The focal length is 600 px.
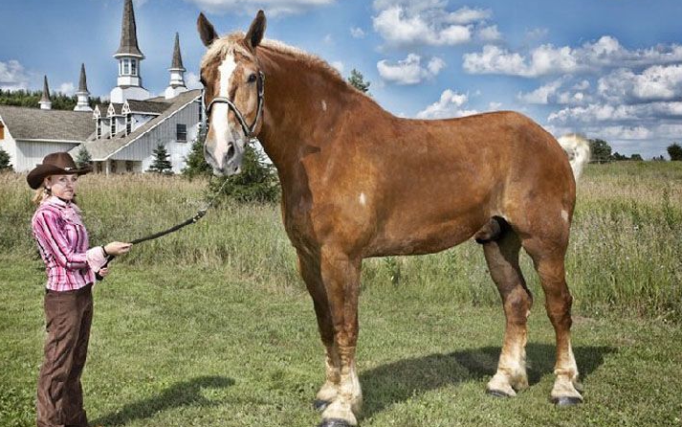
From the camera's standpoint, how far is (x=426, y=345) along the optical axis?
20.8ft

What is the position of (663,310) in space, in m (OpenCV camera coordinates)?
(3.86, 1.16, 7.22)

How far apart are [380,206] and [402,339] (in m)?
2.92

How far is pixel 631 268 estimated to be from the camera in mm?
7632

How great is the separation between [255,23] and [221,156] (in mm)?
872

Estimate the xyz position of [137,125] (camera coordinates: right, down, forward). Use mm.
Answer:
(-13744, -5903, 40229)

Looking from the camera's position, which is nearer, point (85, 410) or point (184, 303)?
point (85, 410)

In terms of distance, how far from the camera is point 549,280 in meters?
4.68

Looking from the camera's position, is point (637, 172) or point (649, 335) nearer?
point (649, 335)

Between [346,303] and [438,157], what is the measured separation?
1.24 metres

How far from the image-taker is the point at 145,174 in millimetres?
19251

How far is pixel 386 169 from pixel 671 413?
2.76 m

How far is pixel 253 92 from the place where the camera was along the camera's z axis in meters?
3.48

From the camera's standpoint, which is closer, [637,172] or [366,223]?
[366,223]

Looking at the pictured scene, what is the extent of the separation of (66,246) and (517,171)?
316cm

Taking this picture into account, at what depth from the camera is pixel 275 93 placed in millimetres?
3804

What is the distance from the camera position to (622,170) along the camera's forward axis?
93.9ft

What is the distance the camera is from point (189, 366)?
564cm

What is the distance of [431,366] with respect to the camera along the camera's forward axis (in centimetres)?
562

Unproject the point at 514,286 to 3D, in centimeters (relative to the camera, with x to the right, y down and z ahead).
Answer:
(144, 61, 500)

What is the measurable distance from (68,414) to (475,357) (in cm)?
369

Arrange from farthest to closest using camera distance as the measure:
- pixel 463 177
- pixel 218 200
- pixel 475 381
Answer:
pixel 218 200 > pixel 475 381 > pixel 463 177

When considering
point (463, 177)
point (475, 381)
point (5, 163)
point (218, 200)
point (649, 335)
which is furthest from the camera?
point (5, 163)
